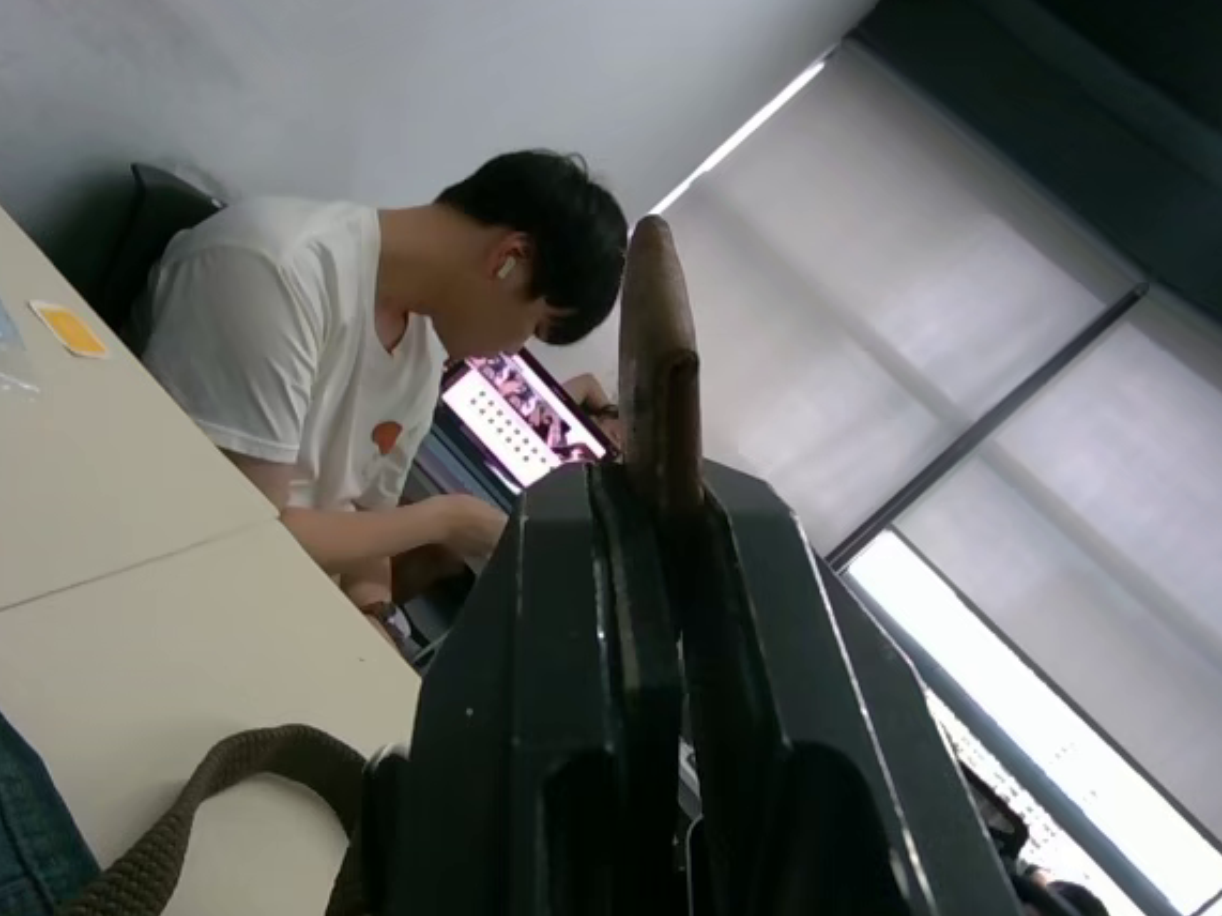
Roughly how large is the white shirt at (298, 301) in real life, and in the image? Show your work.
True span ≈ 25.4 cm
Opposite edges: (286, 462), (306, 202)
Span in the image = √((306 - 286)² + (462 - 202)²) = 261 px
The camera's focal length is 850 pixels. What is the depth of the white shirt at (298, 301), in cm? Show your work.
Depth = focal length · true span / span in the image = 850 · 25.4 / 261 = 82.7 cm
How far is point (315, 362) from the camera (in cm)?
81.5
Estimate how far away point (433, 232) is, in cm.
91.4
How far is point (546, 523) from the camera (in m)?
0.07
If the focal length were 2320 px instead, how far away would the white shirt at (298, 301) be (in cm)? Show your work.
Depth = focal length · true span / span in the image = 2320 · 25.4 / 261 = 225.8 cm
